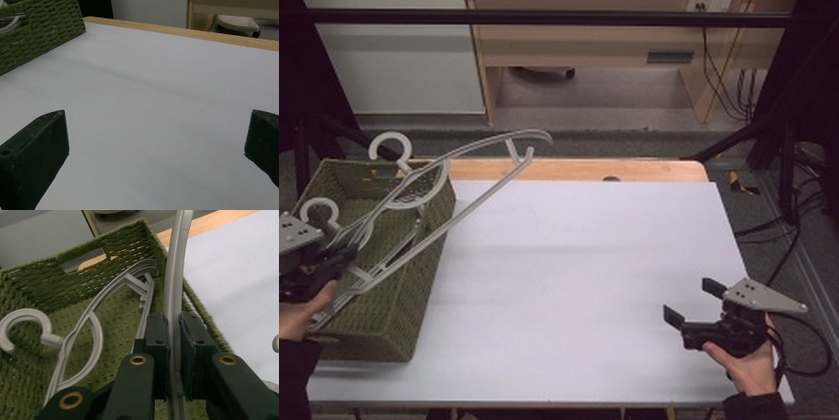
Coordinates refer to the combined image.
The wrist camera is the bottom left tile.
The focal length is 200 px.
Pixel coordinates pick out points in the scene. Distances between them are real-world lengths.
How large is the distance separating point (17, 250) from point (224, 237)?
132.2cm

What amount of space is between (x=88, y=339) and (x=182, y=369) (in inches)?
11.53

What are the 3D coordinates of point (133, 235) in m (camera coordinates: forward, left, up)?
(0.354, 0.009, 0.139)

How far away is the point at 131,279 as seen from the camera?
1.193ft

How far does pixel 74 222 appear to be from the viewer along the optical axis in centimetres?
132.0

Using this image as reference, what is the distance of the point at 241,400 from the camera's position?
0.170ft

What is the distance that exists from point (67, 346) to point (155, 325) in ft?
0.751

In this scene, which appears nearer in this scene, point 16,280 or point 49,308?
point 16,280

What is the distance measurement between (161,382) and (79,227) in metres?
1.465

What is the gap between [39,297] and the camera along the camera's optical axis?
391 millimetres

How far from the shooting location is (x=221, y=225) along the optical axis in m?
0.483

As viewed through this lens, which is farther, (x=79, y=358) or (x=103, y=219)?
(x=103, y=219)

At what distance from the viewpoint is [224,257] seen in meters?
0.407

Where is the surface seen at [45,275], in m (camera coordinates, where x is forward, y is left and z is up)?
(0.366, 0.165, 0.070)

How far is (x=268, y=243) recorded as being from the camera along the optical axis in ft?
1.325

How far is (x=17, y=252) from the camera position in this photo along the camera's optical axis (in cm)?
132.8

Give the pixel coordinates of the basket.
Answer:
(46,289)

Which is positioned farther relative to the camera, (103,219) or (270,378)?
(103,219)
